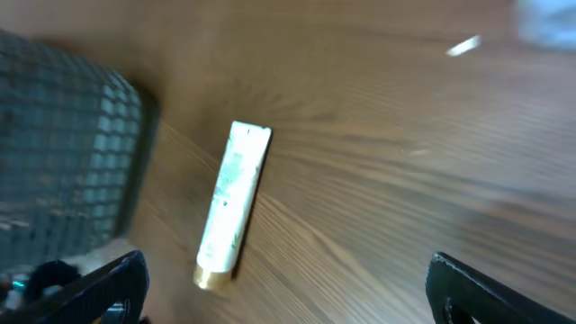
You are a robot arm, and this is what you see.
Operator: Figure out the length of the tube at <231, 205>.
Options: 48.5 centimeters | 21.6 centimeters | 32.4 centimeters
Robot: 21.6 centimeters
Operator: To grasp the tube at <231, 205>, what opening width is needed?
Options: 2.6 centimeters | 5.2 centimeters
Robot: 5.2 centimeters
